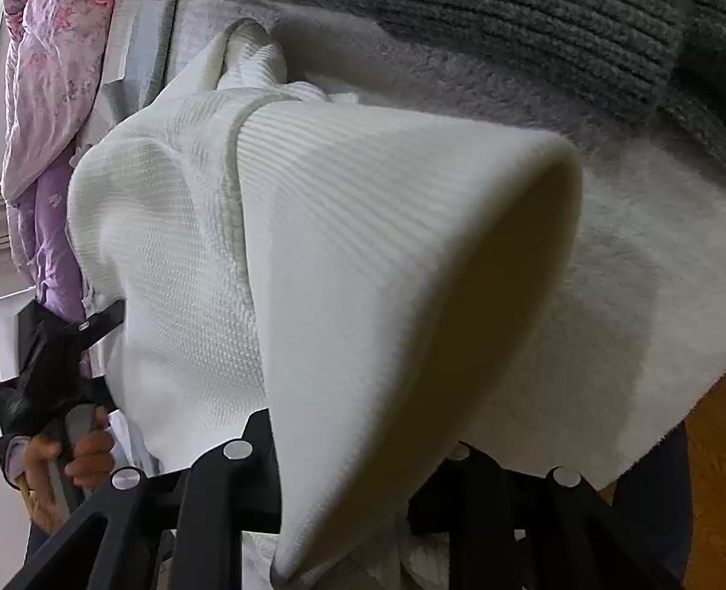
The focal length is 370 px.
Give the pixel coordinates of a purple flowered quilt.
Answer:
[47, 90]

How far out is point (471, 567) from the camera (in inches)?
1.76

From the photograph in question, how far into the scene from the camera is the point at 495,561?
0.04 m

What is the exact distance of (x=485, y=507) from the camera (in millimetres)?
60

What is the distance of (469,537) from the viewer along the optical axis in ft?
0.17

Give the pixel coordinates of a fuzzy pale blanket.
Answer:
(655, 318)
